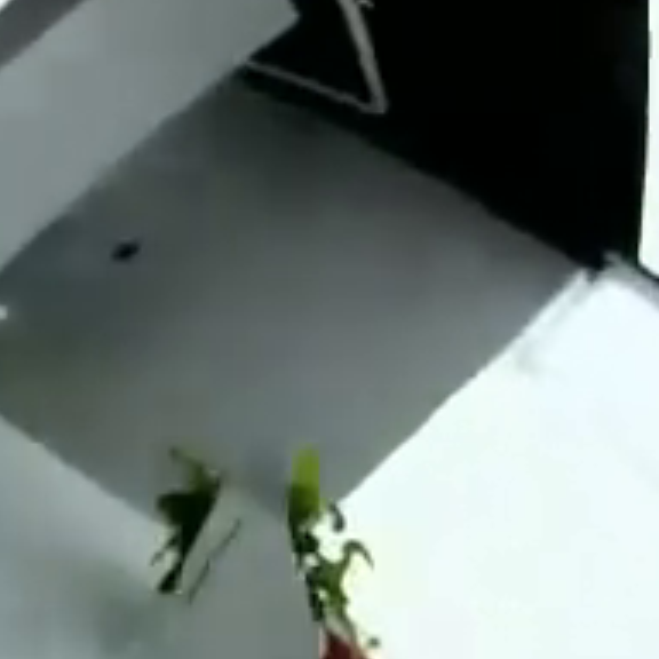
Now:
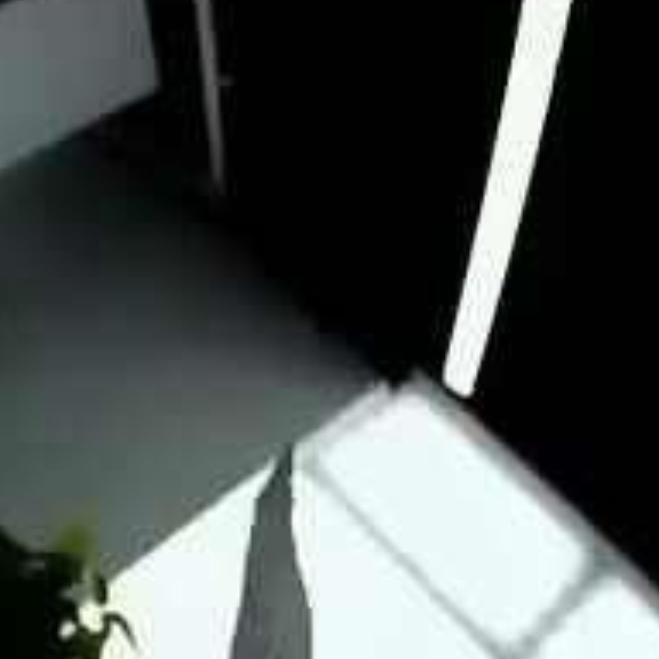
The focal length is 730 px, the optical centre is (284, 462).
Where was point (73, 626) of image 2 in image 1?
[315, 559]
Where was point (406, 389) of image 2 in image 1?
[606, 275]
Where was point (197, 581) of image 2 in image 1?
[426, 492]
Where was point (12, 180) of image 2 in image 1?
[170, 133]
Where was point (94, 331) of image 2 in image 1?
[285, 263]
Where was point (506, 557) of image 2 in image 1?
out of view
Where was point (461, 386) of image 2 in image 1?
out of view
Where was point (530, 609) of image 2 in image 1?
out of view
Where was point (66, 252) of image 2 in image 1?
[241, 192]
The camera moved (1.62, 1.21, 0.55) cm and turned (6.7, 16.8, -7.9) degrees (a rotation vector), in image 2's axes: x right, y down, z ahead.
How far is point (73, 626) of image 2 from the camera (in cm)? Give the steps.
In image 1: (315, 559)
Lens distortion: too large to triangulate
Depth ~ 106.1 cm
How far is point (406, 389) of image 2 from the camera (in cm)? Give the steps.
In image 1: (606, 275)
Lens distortion: too large to triangulate
Depth ~ 292.3 cm
